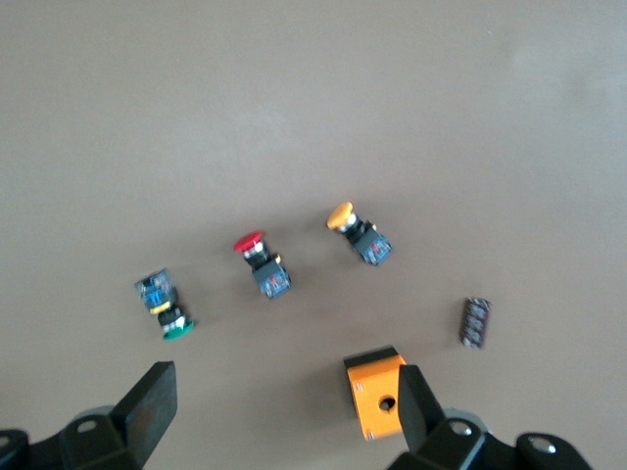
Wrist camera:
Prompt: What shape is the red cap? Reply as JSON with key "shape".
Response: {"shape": "round"}

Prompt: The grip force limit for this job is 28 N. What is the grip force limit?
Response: The grip force limit is 28 N.

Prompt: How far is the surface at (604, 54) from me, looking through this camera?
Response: 48.2 cm

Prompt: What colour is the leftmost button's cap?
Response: Green

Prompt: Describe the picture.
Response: Three small push-button parts with coloured caps, an orange box and a small dark part lie on a plain grey surface, with black gripper fingers at the bottom edge.

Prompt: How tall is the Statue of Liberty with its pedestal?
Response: It is about 93 metres tall from the ground to the torch.

